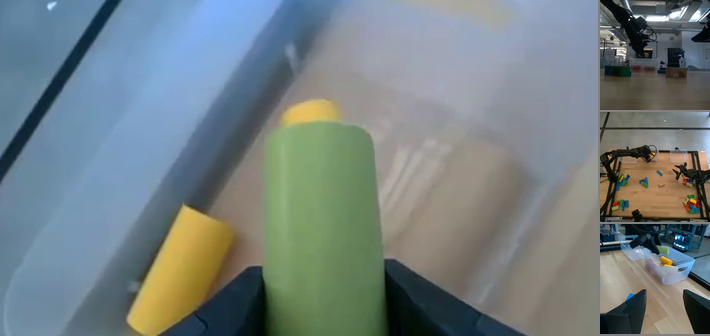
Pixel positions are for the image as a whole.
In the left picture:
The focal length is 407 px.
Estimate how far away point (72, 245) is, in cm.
20.2
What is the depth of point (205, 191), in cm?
21.7
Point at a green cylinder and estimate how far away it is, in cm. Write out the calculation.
Location: (324, 271)
Endpoints: (264, 260), (382, 259)
Apparent size = √((382 − 264)² + (260 − 259)²) = 118 px
Real size ≈ 2.6 cm
Depth = focal length × real size ÷ apparent size = 407 × 2.6 ÷ 118 = 9.0 cm
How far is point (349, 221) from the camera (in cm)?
8.9
